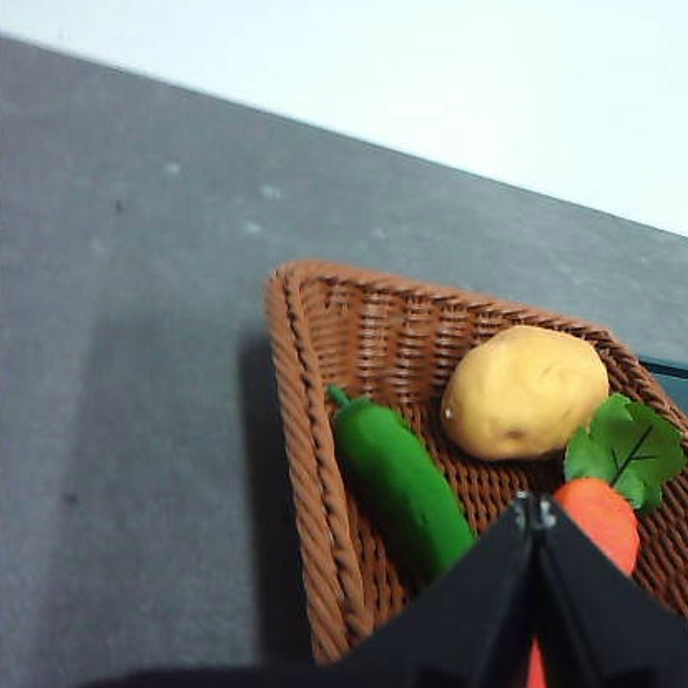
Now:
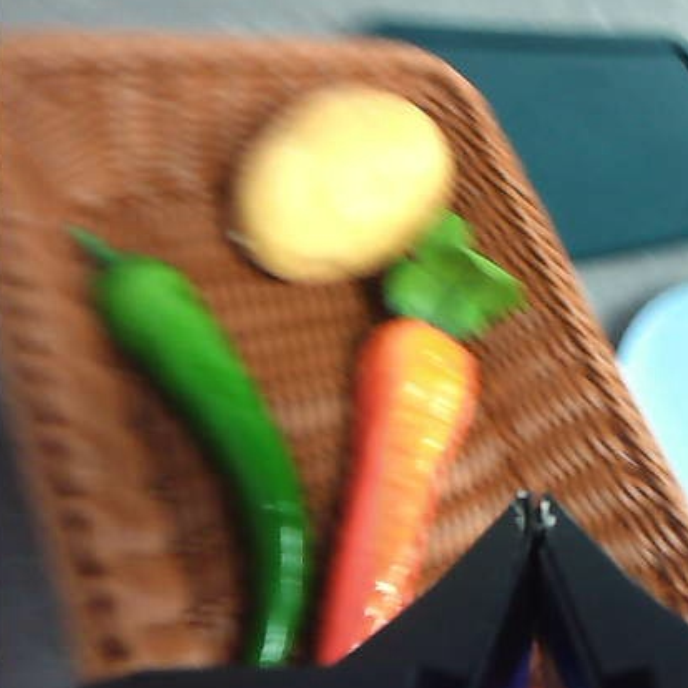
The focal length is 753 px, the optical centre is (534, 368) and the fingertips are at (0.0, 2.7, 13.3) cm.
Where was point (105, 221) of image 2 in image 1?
[348, 392]
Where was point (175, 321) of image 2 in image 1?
[397, 439]
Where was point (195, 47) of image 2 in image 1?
[427, 288]
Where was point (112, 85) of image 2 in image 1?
[365, 302]
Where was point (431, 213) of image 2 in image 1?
[599, 403]
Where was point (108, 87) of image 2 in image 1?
[362, 303]
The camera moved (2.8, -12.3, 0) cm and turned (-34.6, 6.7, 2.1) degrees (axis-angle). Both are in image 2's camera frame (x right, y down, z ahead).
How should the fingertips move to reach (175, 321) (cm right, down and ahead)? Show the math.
In image 1: (397, 439)
Lens distortion: small
With the camera's turn undone = (397, 439) rotated by (34.6, -6.7, -2.1) degrees = (268, -51)
Disparity in y = -51 - 321 = -372 px
Pixels from centre = -51 - 368 = -419 px
Depth = (focal length * move down - pixels from centre * move ahead) / disparity = (753 * (-12.3) - (-419) * 0) / (-372) = (-9261.9 - 0) / (-372) = -9261.9 / (-372) = 24.9 cm
Right of the camera = (x - centre x) * depth / focal length = (175 - 534) * 24.9 / 753 = -11.9 cm
Down from the camera = (y - centre y) * depth / focal length = (321 - 368) * 24.9 / 753 = -1.6 cm
From the fingertips = (right, down, depth) - fingertips = (-11.9, -1.6, 24.9) - (0.0, 2.7, 13.3) = (-11.9, -4.3, 11.6) cm
Between the fingers? no
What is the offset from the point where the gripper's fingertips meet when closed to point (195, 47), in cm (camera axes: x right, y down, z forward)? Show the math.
In image 1: (427, 288)
Lens distortion: small
With the camera's turn undone = (427, 288) rotated by (34.6, -6.7, -2.1) degrees = (269, -283)
Disparity in y = -283 - 47 = -330 px
Pixels from centre = -283 - 368 = -651 px
Depth = (focal length * move down - pixels from centre * move ahead) / disparity = (753 * (-12.3) - (-651) * 0) / (-330) = (-9261.9 - 0) / (-330) = -9261.9 / (-330) = 28.1 cm
Right of the camera = (x - centre x) * depth / focal length = (195 - 534) * 28.1 / 753 = -12.7 cm
Down from the camera = (y - centre y) * depth / focal length = (47 - 368) * 28.1 / 753 = -12.0 cm
From the fingertips = (right, down, depth) - fingertips = (-12.7, -12.0, 28.1) - (0.0, 2.7, 13.3) = (-12.7, -14.7, 14.8) cm
Between the fingers? no
